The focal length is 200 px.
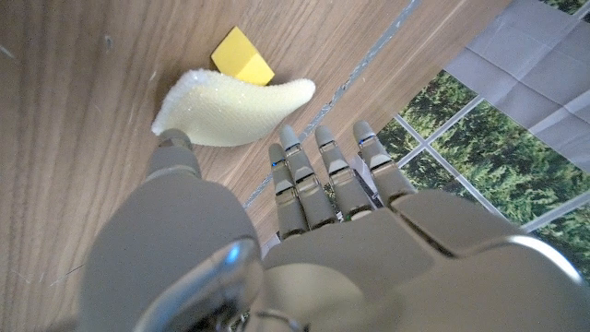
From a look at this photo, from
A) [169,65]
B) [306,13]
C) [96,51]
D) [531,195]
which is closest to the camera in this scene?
[96,51]

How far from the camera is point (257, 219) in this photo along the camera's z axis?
43.3cm

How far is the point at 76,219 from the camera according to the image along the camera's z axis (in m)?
0.170

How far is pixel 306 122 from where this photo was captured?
0.263m

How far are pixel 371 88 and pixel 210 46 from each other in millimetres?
239

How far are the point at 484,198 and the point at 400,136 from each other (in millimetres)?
176

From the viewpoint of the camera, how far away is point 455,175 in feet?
1.279

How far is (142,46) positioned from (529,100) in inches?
21.22

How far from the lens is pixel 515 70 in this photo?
1.175ft

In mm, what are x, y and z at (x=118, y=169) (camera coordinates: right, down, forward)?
(-132, -1, 158)

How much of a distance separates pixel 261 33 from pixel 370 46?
13.9 centimetres

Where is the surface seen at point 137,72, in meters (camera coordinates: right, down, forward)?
(-0.088, -0.052, 0.118)

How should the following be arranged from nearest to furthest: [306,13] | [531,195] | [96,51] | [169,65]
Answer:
[96,51] < [169,65] < [306,13] < [531,195]

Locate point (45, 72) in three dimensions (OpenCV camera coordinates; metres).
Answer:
(-0.116, -0.043, 0.097)

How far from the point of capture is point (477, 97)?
15.10 inches

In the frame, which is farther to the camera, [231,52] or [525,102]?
[525,102]

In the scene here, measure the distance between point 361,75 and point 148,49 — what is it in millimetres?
225

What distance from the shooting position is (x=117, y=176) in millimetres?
162

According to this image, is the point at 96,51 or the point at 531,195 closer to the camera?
the point at 96,51

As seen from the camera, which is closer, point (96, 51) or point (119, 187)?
point (96, 51)

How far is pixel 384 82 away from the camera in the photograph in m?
0.309

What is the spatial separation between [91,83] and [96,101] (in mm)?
11

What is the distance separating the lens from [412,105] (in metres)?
0.441
